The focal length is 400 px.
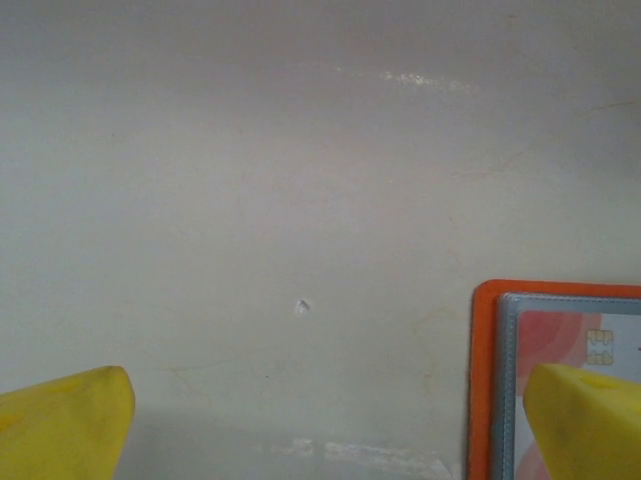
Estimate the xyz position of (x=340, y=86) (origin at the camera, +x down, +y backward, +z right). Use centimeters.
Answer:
(-5.5, -14.1, 0.7)

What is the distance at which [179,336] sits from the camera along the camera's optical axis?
0.135 meters

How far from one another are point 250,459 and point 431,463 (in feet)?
0.203

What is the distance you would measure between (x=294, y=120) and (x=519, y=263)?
94mm

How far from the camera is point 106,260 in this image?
0.136 meters

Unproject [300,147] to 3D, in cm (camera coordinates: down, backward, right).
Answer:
(-3.2, -13.9, -0.7)

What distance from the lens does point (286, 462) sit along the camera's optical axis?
0.133 m

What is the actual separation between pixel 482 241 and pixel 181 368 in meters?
0.113

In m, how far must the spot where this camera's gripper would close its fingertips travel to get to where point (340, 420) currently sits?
0.049

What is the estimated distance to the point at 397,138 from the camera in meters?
0.140

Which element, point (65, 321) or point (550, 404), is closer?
point (550, 404)

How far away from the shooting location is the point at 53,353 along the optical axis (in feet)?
0.438

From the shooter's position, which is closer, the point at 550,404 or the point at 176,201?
the point at 550,404

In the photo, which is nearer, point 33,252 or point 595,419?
point 595,419

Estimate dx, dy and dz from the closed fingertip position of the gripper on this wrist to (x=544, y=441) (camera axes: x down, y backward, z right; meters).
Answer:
(0.010, 0.007, 0.048)

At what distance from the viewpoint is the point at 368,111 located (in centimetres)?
14.0

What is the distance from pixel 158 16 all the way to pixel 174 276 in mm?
94

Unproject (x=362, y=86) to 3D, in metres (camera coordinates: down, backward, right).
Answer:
(-0.055, -0.141, 0.015)

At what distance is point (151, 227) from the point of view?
137 mm

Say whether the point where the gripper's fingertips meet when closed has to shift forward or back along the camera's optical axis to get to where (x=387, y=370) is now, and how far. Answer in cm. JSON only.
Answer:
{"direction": "forward", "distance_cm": 4.2}

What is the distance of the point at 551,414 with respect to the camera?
0.084m

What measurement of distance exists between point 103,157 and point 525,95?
0.153 m

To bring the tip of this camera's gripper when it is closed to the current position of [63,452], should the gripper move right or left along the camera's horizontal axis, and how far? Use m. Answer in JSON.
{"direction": "left", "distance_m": 0.049}

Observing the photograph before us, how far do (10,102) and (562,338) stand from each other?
20.7 centimetres

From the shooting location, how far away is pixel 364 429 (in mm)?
134
